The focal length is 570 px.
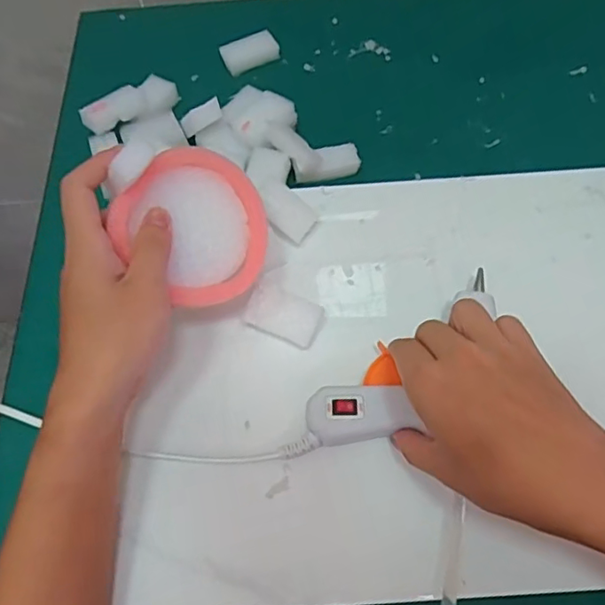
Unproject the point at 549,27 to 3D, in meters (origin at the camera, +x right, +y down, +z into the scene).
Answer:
(0.252, -0.280, 0.582)

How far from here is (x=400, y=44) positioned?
56.3 cm

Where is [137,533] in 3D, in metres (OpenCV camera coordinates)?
(-0.097, 0.136, 0.336)

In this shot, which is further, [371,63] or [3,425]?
[371,63]

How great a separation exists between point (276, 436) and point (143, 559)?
104 millimetres

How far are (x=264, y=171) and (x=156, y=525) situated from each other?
0.259 m

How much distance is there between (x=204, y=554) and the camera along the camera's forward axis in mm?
331

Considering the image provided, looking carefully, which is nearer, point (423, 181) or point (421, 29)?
point (423, 181)

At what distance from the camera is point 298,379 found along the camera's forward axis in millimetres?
380

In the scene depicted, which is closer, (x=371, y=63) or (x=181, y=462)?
(x=181, y=462)

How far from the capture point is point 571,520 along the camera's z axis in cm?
23.6

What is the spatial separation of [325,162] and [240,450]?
9.54 inches

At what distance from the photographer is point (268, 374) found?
381 mm

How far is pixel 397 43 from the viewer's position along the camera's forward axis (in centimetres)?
56.6

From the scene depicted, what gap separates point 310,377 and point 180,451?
0.095m

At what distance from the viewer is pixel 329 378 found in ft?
1.251

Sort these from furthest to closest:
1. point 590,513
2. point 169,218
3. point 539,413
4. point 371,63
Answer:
point 371,63
point 169,218
point 539,413
point 590,513

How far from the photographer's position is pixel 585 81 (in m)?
0.533

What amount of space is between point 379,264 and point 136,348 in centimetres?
19.6

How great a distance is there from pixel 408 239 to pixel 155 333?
21.1 cm

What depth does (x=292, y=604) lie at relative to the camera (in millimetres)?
319

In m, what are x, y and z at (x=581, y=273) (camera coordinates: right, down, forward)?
(0.203, -0.021, 0.416)

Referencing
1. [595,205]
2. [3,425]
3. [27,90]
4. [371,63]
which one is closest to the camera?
[3,425]
